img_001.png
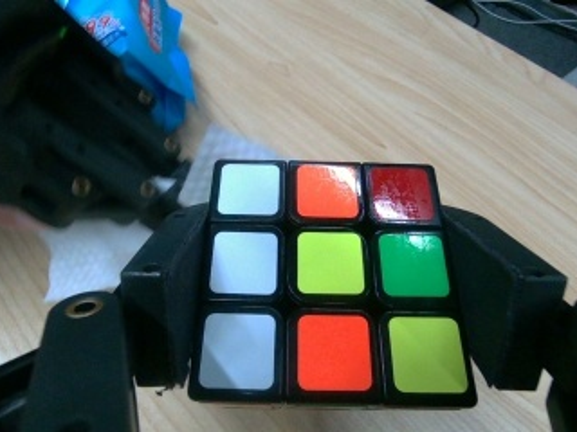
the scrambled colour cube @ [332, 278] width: 4.9cm.
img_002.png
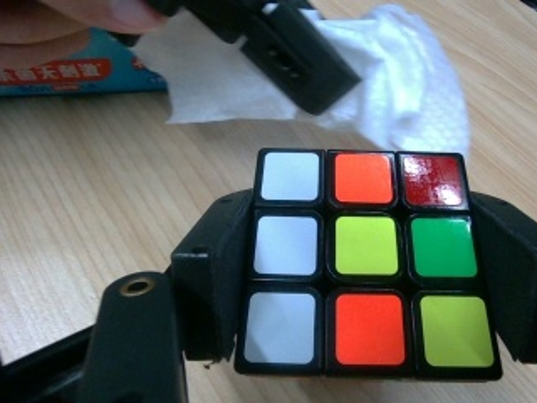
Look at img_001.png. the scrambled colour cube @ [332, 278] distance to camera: 7.6cm.
